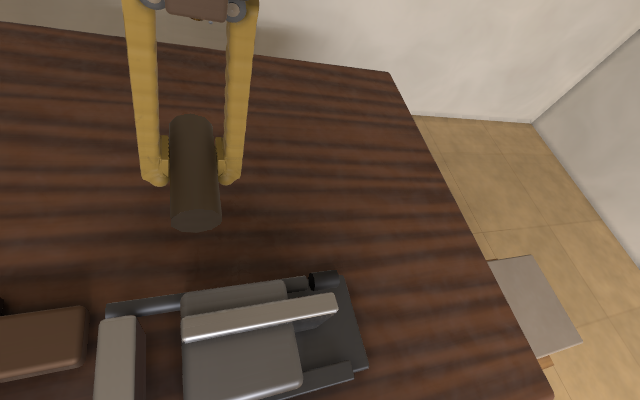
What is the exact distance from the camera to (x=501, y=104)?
248.8 cm

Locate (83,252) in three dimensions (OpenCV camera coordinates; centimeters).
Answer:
(-34.2, 7.6, 47.1)

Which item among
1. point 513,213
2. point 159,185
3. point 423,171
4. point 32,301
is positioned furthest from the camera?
point 513,213

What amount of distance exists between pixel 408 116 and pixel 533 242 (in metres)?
1.61

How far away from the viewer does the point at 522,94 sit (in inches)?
96.23

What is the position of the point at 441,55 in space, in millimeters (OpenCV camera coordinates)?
(720, -856, 1929)

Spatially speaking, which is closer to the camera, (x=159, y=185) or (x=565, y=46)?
(x=159, y=185)

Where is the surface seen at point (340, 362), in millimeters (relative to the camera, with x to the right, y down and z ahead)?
(29, 230, 460)

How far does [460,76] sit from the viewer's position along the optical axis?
211.9cm

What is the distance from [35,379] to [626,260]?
3.02 meters

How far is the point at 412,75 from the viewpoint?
2.01 metres

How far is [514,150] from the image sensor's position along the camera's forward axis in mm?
2509

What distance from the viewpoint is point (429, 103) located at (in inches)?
89.58

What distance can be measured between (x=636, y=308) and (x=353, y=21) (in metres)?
2.36

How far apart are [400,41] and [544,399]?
1.71 meters

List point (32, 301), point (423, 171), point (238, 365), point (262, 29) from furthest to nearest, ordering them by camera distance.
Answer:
point (262, 29), point (423, 171), point (32, 301), point (238, 365)

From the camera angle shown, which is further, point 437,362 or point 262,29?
point 262,29

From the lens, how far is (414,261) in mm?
647

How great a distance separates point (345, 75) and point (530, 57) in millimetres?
1866

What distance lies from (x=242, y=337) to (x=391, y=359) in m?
0.27

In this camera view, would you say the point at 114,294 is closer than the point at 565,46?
Yes

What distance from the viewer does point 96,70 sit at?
0.66 metres

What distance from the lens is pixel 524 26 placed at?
74.49 inches
